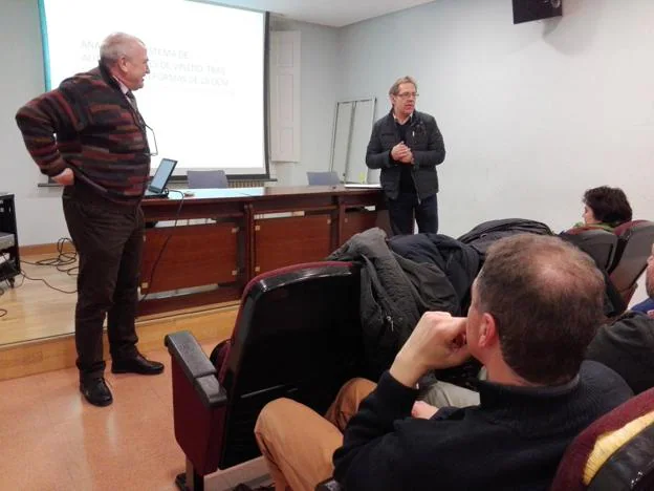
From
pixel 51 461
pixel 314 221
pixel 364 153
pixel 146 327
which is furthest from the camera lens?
pixel 364 153

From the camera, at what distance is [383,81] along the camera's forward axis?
5.77 metres

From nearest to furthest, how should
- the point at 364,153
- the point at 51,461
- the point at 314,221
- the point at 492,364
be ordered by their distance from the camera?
the point at 492,364 < the point at 51,461 < the point at 314,221 < the point at 364,153

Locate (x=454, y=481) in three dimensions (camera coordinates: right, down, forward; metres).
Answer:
(0.17, 0.31, 0.67)

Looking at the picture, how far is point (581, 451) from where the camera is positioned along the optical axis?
0.59 m

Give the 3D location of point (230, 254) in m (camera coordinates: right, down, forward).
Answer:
(-0.59, 0.05, 3.10)

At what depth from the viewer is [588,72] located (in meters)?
3.91

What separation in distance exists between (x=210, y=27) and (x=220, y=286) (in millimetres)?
3182

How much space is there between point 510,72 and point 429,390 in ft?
13.0

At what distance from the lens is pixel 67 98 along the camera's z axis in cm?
197

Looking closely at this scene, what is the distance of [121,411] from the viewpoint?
2166 mm

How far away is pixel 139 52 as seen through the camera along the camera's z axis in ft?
6.93

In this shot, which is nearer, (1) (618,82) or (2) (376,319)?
(2) (376,319)

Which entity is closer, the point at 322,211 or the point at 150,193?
the point at 150,193

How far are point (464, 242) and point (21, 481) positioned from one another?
67.8 inches

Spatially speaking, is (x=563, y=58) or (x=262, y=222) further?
(x=563, y=58)

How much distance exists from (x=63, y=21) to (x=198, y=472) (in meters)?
4.31

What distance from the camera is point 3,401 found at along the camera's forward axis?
2.24 metres

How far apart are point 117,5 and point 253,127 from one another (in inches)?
67.6

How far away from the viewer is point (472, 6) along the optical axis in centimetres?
470

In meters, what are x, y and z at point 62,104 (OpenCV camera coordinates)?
(-1.02, -0.54, 1.96)

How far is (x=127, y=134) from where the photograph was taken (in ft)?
6.90

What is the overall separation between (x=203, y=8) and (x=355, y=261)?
469 centimetres
